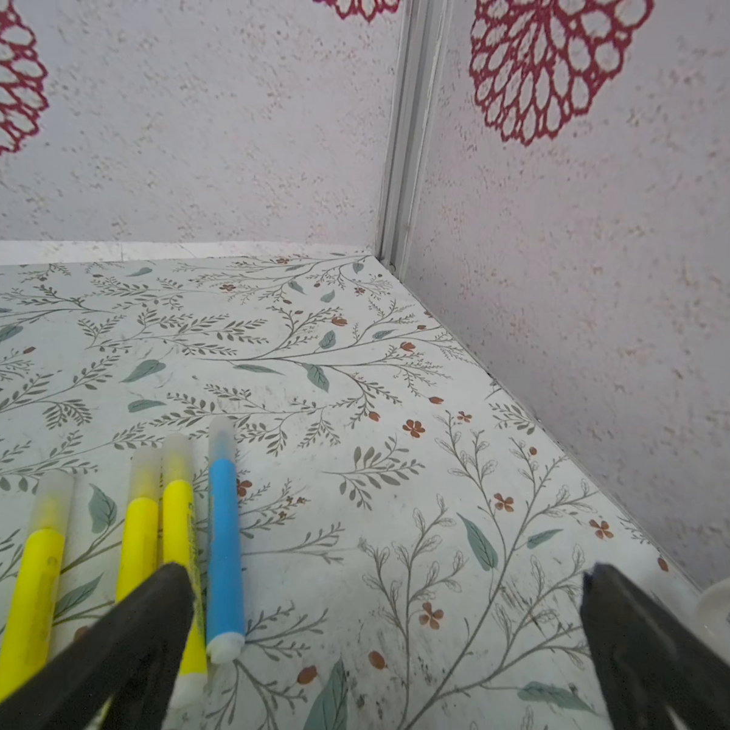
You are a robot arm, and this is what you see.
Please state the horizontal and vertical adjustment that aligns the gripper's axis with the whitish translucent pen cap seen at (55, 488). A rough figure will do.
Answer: 18 centimeters left, 7 centimeters down.
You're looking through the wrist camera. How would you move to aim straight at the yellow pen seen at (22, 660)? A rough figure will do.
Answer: 14 centimeters left, 8 centimeters down.
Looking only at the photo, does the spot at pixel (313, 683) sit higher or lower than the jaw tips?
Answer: Lower.
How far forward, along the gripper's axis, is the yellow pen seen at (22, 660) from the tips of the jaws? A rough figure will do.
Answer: 3 centimeters.
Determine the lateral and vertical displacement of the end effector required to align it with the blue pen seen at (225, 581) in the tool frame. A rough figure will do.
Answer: 8 centimeters left, 8 centimeters down.
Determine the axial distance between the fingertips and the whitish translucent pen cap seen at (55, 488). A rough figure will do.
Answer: 10 centimeters.
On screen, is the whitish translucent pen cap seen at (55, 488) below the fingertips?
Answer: No.
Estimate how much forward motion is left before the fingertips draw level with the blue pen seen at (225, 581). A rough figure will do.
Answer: 6 centimeters.
